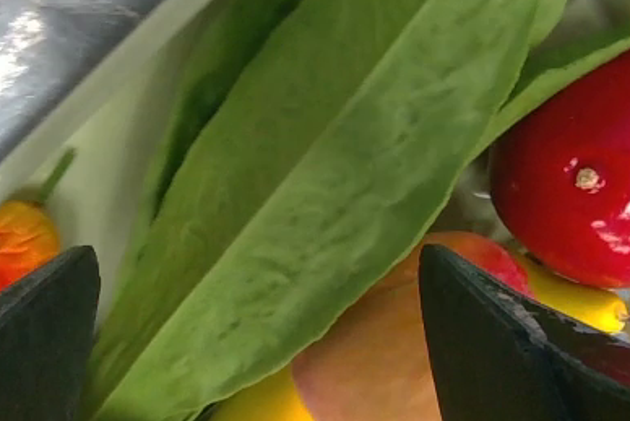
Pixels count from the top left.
Input: which direction does the green leaf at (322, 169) need to be dragged to reach the red fruit at (624, 182), right or left?
Output: right
Input: do the fingertips overshoot the red fruit at (624, 182) when the gripper goes 0.6 in forward? True or false?
Output: False.
